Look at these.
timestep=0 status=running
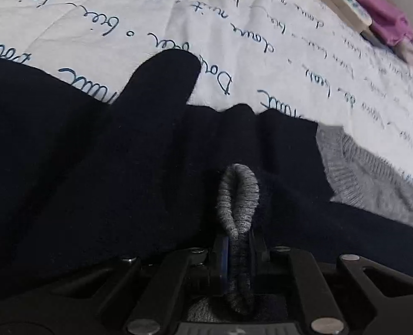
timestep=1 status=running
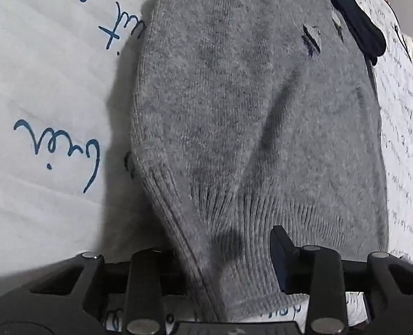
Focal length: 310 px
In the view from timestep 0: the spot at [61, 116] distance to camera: 5.8 inches
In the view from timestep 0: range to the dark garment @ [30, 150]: 5.2 inches
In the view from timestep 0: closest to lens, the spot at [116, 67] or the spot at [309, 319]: the spot at [309, 319]
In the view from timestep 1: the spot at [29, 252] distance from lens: 3.7 inches
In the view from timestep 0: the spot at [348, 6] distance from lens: 24.4 inches
